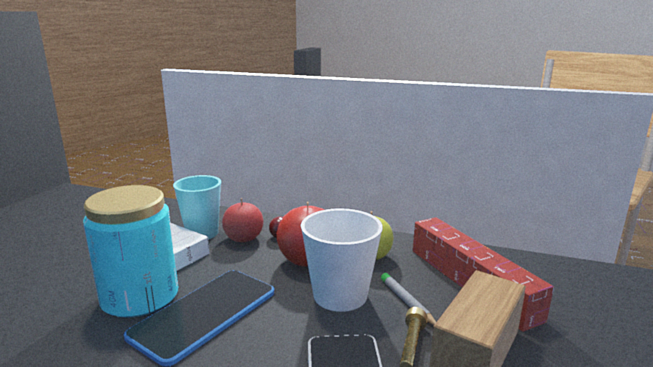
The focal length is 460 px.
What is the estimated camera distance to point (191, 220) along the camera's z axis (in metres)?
0.67

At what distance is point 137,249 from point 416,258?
361 millimetres

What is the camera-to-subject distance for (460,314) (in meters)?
0.42

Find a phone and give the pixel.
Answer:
(197, 317)

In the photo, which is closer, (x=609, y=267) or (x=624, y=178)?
(x=609, y=267)

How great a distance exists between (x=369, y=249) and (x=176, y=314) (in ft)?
0.73

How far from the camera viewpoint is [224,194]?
124.1 cm

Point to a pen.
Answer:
(405, 296)

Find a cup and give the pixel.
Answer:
(341, 261)

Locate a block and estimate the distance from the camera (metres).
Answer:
(478,323), 0.413 metres

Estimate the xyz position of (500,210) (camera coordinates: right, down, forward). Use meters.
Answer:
(0.383, 0.059, 1.017)

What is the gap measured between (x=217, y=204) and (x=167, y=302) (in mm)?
188

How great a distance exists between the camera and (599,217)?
957 mm

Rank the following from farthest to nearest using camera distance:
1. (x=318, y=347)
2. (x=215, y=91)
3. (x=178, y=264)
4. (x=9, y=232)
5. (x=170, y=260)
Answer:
(x=215, y=91), (x=9, y=232), (x=178, y=264), (x=170, y=260), (x=318, y=347)

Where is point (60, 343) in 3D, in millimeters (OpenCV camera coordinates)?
(-273, 164, 474)

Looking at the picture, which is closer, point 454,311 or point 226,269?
point 454,311

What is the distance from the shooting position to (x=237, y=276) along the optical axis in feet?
1.90

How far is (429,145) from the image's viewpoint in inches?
40.15

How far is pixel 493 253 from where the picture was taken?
559mm

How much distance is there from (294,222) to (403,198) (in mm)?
541

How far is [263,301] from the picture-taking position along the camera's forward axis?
0.54 m
